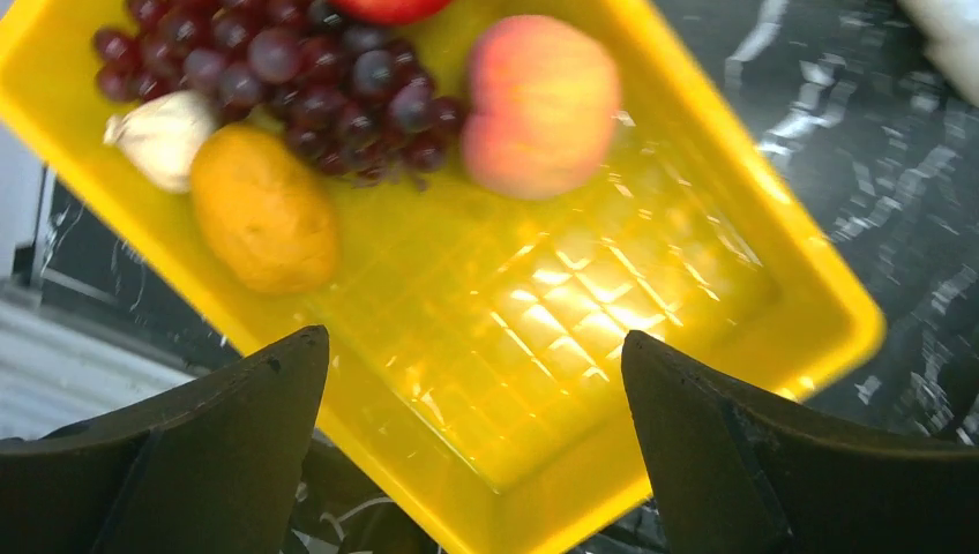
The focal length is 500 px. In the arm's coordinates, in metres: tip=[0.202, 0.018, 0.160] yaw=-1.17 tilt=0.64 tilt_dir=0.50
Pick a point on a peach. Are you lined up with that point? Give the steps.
Peach: pixel (538, 132)
Spot straight below the gripper: (493, 253)
Error right in the picture ≈ 0.021 m
Error up in the picture ≈ 0.064 m
Picture right, in the arm's axes = (cos(yaw), sin(yaw)) = (cos(-1.17), sin(-1.17)) = (0.390, -0.921)
Picture up, in the arm's axes = (-sin(yaw), cos(yaw)) = (0.921, 0.390)
Move = error right × picture right + error up × picture up = 0.021 × (0.390, -0.921) + 0.064 × (0.921, 0.390) = (0.067, 0.006) m
New position = tip + move = (0.202, 0.018) + (0.067, 0.006) = (0.269, 0.024) m
Distance to move = √(0.067² + 0.006²) = 0.067 m
Lined up (within 0.02 m)? 0.067 ≥ 0.02, so no
